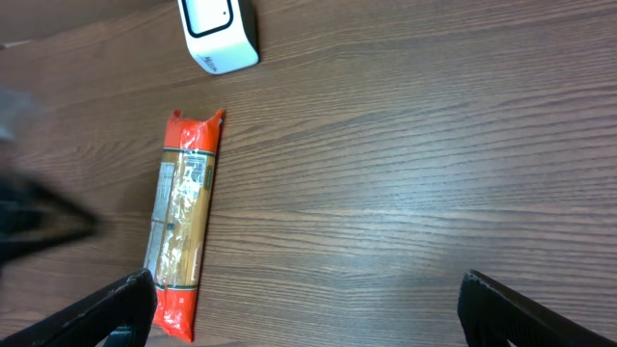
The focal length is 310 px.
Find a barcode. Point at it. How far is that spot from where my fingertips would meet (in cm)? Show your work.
Where the fingertips would meet: pixel (305, 286), depth ≈ 9.5 cm
Barcode: pixel (166, 173), depth ≈ 43.2 cm
Ahead = object depth - fingertip depth = 43.2 - 9.5 = 33.7 cm
Right of the fingertips ≈ -19.3 cm
Down from the fingertips ≈ -3.2 cm
Total distance = √(ahead² + right² + down²) = √(33.7² + (-19.3)² + (-3.2)²) = 39.0 cm
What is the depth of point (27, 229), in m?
0.21
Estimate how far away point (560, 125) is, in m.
0.32
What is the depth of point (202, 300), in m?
0.42
